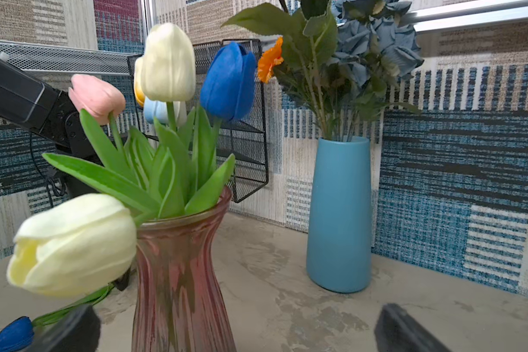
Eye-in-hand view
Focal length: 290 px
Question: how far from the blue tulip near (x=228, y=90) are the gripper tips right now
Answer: 11.6 cm.

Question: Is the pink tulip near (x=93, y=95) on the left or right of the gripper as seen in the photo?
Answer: Left.

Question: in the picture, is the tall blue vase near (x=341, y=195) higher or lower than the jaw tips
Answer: Higher.

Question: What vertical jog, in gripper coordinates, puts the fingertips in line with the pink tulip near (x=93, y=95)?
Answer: Up: 2.7 cm.

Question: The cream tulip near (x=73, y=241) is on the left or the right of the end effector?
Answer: Left.

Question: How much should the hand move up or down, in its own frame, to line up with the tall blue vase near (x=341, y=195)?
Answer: Down: 14.3 cm.

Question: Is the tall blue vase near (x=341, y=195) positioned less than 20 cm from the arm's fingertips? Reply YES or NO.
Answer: NO.

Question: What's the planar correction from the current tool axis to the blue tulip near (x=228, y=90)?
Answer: Left: 0.3 cm, up: 4.4 cm.

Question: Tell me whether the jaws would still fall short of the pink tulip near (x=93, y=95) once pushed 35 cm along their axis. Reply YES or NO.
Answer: NO.

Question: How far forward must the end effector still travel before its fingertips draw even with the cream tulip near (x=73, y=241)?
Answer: 1.6 cm.

